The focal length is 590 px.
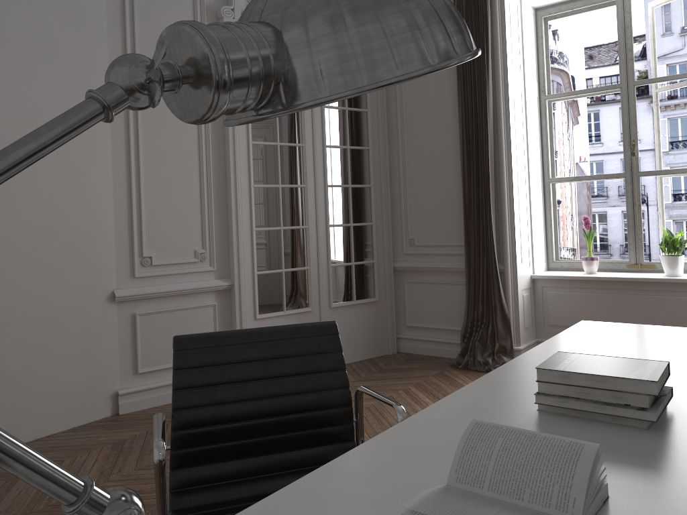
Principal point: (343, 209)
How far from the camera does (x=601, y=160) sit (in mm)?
7608

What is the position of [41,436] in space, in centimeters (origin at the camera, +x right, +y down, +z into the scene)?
(-179, 135, 352)

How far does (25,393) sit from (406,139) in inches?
138

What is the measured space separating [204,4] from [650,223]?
5.89 m

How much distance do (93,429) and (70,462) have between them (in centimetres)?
51

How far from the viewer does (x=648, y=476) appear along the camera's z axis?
3.42 ft

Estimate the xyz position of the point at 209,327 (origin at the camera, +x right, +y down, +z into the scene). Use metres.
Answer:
(-0.98, 0.86, 4.32)

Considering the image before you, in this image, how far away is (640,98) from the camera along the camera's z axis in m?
7.37

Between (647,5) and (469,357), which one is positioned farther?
(647,5)

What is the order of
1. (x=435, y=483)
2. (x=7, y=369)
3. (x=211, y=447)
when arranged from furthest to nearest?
1. (x=7, y=369)
2. (x=211, y=447)
3. (x=435, y=483)

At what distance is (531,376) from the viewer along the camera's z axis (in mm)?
1704

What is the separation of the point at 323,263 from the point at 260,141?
1.12m

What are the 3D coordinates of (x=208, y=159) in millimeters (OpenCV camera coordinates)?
(-996, -369, 4369)

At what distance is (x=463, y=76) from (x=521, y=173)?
0.94m

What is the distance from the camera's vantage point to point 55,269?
3.63m

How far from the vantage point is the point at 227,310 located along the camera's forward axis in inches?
174

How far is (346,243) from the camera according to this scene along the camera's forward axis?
505cm

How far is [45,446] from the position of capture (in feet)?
11.1

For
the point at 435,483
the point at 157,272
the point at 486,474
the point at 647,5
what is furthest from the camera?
the point at 647,5

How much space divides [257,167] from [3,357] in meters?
2.10

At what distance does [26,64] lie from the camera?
3.55 m

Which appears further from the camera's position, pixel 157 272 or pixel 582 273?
pixel 582 273
